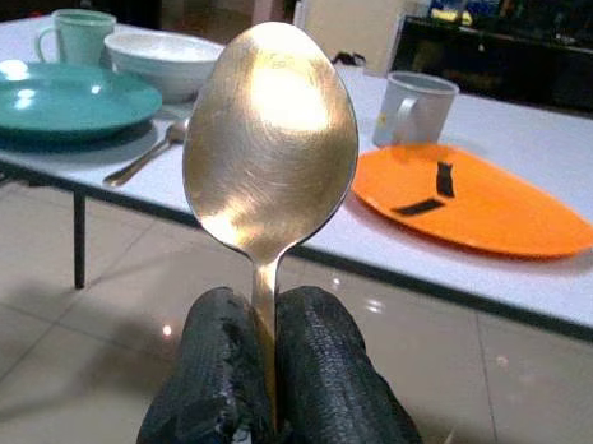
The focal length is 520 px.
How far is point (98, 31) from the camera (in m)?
0.65
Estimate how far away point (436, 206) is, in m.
0.48
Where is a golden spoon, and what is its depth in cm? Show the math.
Position in the image: (270, 139)
Endpoints: (184, 181), (320, 228)
Apparent size = sqrt((320 - 184)^2 + (228 - 181)^2) = 144 px
Real size ≈ 3.3 cm
Depth = focal length * real size / apparent size = 520 * 3.3 / 144 = 11.9 cm
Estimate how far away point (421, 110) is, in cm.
55.9
